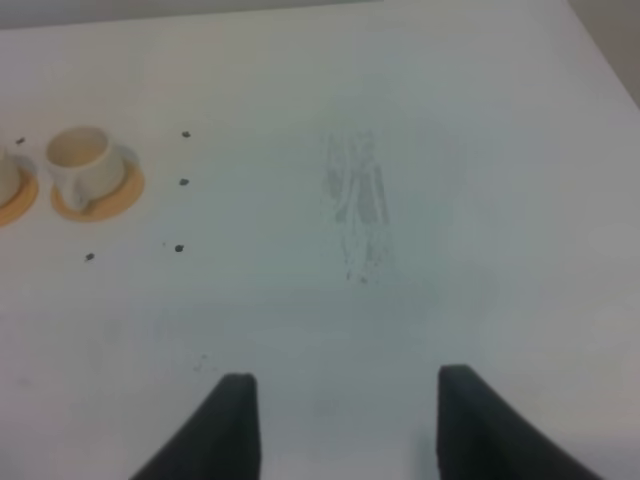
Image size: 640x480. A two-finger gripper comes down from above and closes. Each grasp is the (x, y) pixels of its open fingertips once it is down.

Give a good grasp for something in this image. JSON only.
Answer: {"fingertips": [[43, 193], [136, 159]]}

